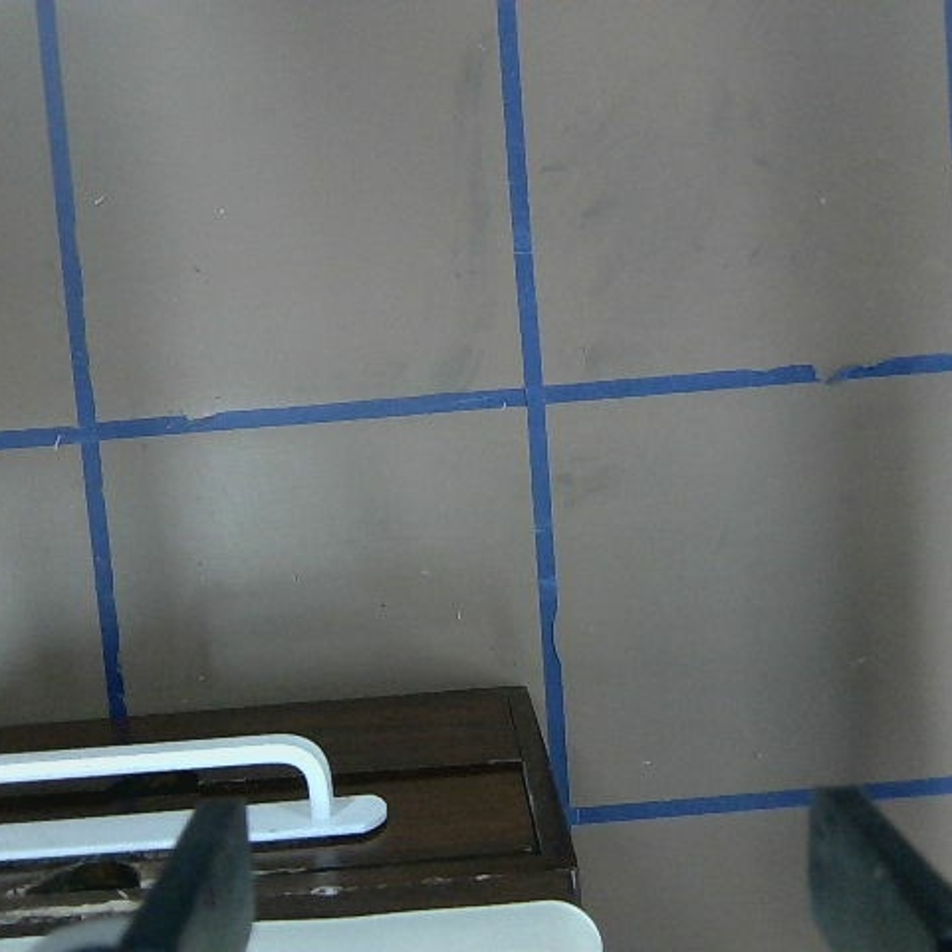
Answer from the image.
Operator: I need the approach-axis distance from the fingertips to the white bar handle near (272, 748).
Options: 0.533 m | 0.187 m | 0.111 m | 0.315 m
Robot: 0.187 m
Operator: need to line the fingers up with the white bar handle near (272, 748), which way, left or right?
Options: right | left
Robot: left
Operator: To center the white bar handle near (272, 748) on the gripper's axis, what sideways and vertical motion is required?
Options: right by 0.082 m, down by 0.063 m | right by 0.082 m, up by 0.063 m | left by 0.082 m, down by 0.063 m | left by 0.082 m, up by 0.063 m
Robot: left by 0.082 m, down by 0.063 m
